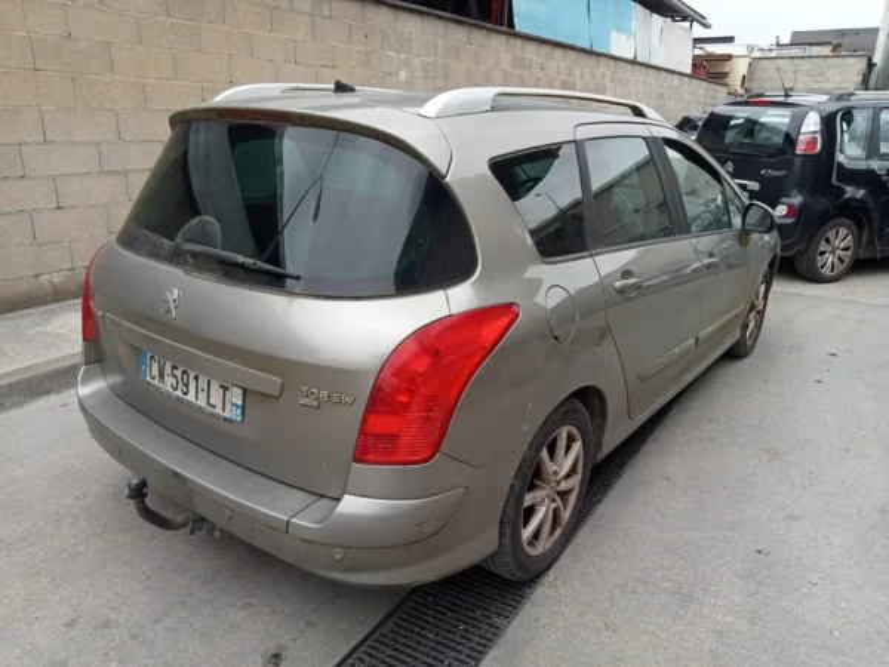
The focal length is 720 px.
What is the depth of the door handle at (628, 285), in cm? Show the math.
Edge pixels: (614, 288), (643, 284)
Real size ≈ 10.3 cm
Size in the image = √((643 − 614)² + (288 − 284)²) = 29 px
Depth = focal length × real size / size in the image = 720 × 10.3 / 29 = 255.7 cm
